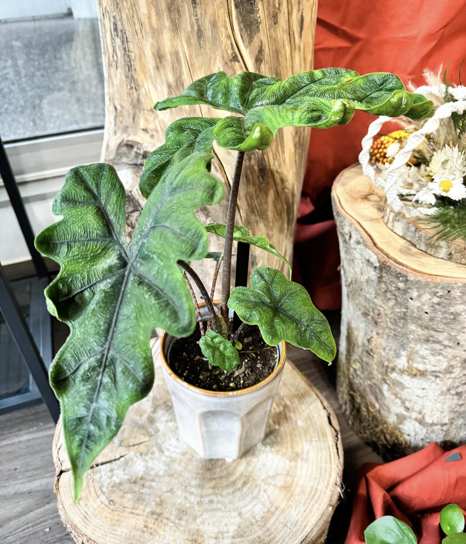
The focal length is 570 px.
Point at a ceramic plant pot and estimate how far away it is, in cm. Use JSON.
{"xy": [221, 410], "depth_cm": 59.8}
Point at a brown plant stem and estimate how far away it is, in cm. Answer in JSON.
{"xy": [230, 236], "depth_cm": 54.9}
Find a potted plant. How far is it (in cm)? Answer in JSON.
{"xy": [160, 267], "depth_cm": 45.3}
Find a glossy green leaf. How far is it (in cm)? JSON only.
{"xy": [117, 291], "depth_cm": 47.9}
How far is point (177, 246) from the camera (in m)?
0.441
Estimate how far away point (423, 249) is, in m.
0.706
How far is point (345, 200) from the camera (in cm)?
80.4
